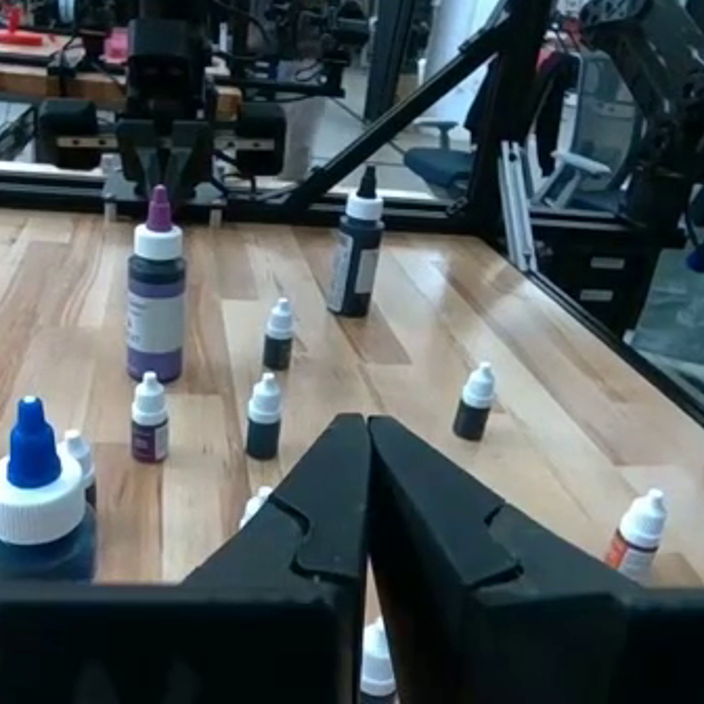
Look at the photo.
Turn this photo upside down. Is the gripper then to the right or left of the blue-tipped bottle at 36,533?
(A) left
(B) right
A
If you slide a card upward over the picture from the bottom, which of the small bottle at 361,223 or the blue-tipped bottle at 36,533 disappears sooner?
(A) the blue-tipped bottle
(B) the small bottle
A
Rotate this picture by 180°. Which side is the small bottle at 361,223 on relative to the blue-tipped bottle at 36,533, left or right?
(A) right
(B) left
B
